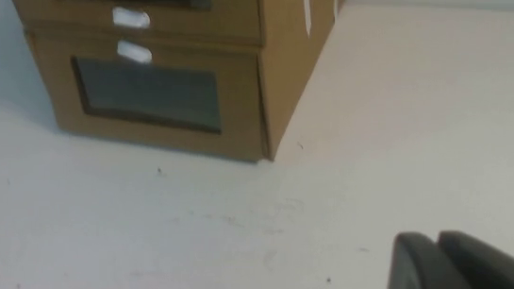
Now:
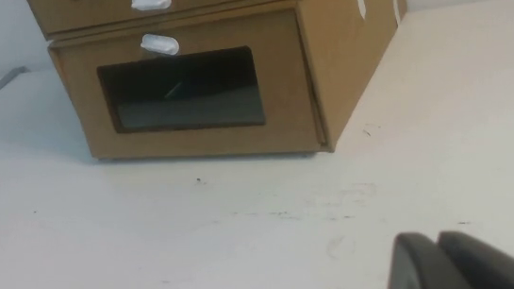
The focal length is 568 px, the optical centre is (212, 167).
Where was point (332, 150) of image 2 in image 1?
[272, 160]
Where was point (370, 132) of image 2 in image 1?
[304, 144]
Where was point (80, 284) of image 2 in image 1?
[61, 267]
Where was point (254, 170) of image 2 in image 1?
[206, 167]
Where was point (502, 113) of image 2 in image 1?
[407, 144]
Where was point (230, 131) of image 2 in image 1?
[188, 129]
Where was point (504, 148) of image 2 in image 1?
[403, 182]
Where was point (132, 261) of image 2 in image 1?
[105, 249]
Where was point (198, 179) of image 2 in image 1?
[159, 170]
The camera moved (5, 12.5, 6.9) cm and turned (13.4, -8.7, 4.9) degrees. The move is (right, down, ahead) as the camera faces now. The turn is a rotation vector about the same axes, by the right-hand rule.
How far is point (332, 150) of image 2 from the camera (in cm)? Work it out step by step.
Same point in image 1: (272, 160)
Lens distortion: small
Corrected for the turn = (272, 160) rotated by (-13.4, 8.7, -4.9) degrees = (369, 287)
Parallax in y = 287 - 150 = 137 px
Pixels from centre = 287 - 167 = 120 px
Depth = (focal length · move down - pixels from centre · move ahead) / parallax = (568 · 12.5 - 120 · 6.9) / 137 = (7100 - 828) / 137 = 6272 / 137 = 45.8 cm
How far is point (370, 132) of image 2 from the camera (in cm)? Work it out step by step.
Same point in image 1: (304, 144)
Lens distortion: small
Corrected for the turn = (304, 144) rotated by (-13.4, 8.7, -4.9) degrees = (402, 268)
Parallax in y = 268 - 132 = 136 px
Pixels from centre = 268 - 167 = 101 px
Depth = (focal length · move down - pixels from centre · move ahead) / parallax = (568 · 12.5 - 101 · 6.9) / 136 = (7100 - 696.9) / 136 = 6403.1 / 136 = 47.1 cm
